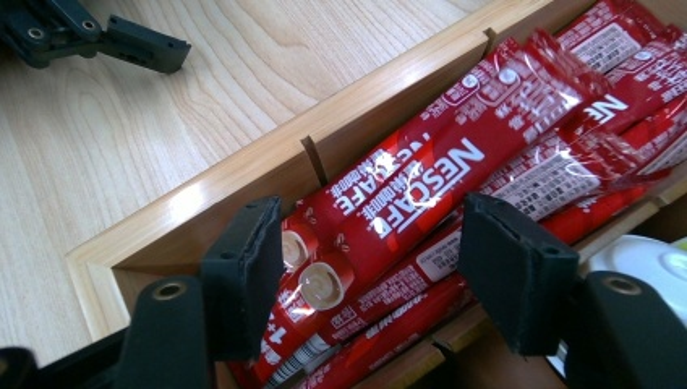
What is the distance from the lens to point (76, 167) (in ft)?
0.652

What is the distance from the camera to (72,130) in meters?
0.207

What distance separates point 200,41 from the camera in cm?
22.0

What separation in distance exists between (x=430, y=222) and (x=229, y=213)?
0.206 ft

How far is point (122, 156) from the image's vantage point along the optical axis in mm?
198

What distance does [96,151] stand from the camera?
0.660 ft

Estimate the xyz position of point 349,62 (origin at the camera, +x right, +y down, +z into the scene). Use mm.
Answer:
(4, -77, 204)

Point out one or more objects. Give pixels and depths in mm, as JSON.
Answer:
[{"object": "box wall", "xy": [243, 174], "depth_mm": 106}, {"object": "top sachet", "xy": [420, 174], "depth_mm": 107}]

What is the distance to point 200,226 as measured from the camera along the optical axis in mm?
109

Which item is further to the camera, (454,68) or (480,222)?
(454,68)

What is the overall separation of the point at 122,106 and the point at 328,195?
0.164 m

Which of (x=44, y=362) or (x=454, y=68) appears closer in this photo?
(x=454, y=68)

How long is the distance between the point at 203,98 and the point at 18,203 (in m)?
0.117

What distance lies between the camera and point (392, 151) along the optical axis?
11.3cm

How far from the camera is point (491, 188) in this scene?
103 millimetres

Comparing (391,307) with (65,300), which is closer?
(391,307)

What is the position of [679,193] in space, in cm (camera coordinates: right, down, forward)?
(9.1, 0.0, 9.4)

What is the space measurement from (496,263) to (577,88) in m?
0.058
